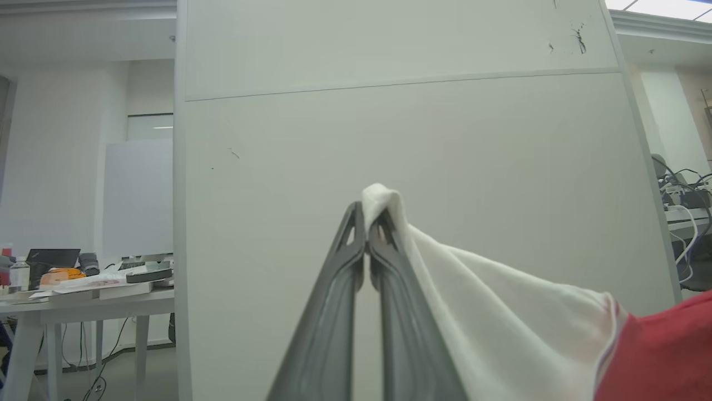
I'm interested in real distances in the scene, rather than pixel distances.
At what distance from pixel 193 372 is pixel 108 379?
1841 mm

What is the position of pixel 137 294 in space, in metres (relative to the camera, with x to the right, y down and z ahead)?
(-0.505, 0.241, 0.610)

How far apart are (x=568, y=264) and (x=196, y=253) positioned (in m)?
0.791

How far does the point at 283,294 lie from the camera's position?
0.536m

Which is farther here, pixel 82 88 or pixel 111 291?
pixel 82 88

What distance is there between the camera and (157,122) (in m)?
2.331

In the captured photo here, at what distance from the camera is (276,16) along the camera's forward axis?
1.946 feet

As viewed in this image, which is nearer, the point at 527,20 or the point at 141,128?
the point at 527,20

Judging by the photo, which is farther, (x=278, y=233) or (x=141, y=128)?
(x=141, y=128)

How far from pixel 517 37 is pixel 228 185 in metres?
0.713

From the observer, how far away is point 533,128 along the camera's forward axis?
59.0 cm

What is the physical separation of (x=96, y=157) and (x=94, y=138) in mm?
165

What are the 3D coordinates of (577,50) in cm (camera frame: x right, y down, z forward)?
(51.7, -32.5, 60.9)

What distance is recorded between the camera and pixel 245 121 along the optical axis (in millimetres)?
565

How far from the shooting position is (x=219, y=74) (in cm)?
57.1

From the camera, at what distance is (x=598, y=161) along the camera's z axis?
0.588 metres

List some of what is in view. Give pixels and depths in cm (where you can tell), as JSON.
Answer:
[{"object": "cluttered table", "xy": [83, 289], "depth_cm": 57.3}, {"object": "white sleeve", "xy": [500, 323]}, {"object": "pale partition wall", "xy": [390, 140], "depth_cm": 57.4}]

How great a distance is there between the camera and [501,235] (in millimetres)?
561
